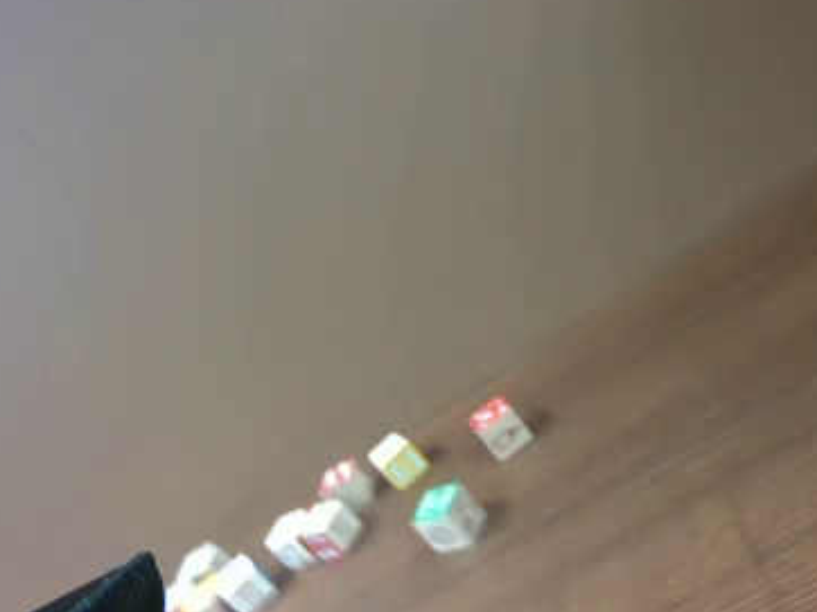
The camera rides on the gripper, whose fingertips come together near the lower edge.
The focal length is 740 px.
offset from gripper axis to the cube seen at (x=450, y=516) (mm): left: 43 / down: 217
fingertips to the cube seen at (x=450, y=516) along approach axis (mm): 291
